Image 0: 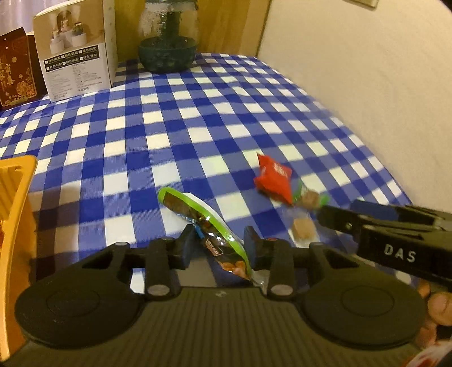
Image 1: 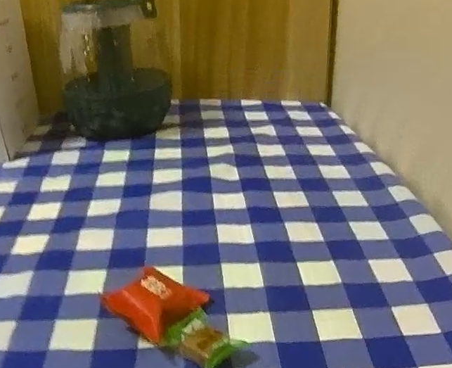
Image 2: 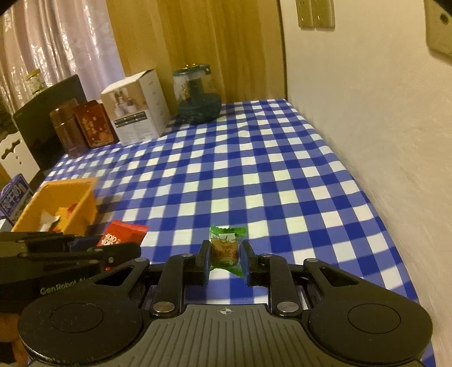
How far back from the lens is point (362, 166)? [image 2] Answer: 30.3 centimetres
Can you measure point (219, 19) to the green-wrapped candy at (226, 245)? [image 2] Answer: 62.9 centimetres
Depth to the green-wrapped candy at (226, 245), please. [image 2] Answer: 14.4 centimetres
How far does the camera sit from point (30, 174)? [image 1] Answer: 51.7 centimetres
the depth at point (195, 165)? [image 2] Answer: 43.0 centimetres
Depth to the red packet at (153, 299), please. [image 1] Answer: 29.8 centimetres
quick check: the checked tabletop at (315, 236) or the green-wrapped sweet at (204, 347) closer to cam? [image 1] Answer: the green-wrapped sweet
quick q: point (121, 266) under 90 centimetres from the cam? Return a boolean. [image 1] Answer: true
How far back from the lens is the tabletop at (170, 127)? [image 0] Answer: 27.0 centimetres
